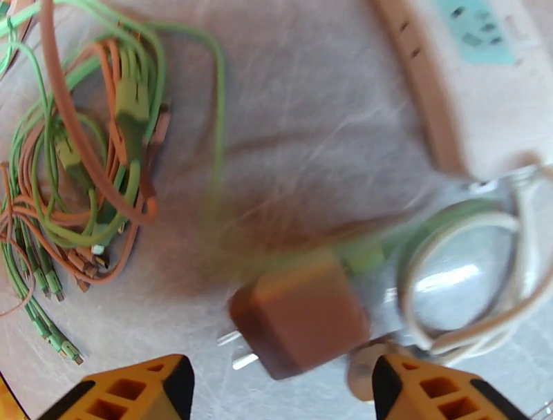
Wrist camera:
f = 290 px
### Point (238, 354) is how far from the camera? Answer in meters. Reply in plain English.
Looking through the camera, point (238, 354) is about 0.14 meters away.

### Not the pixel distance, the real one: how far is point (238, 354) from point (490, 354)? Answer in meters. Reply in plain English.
distance from point (238, 354) to point (490, 354) is roughly 0.15 meters

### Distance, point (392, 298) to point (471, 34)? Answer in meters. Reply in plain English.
In the real scene, point (392, 298) and point (471, 34) are separated by 0.12 meters, point to point.

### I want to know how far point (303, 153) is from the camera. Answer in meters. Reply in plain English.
The depth of point (303, 153) is 0.12 meters.

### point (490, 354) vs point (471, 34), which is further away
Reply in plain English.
Ranking point (490, 354) and point (471, 34) by depth, the farther comes out as point (490, 354).

